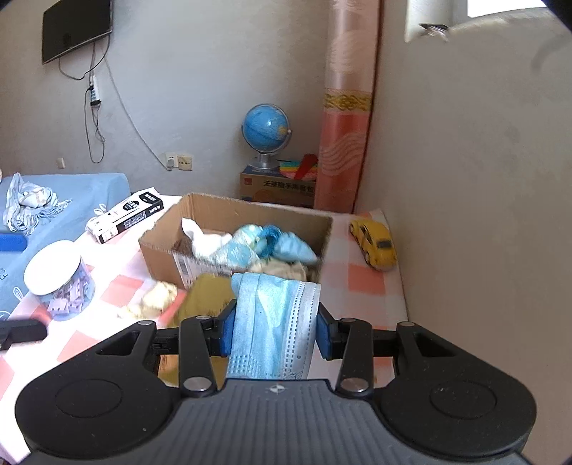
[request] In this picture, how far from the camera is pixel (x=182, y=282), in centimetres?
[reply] Pixel (x=182, y=282) sits about 32.2 centimetres away.
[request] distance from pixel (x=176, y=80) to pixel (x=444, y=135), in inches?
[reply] About 50.9 inches.
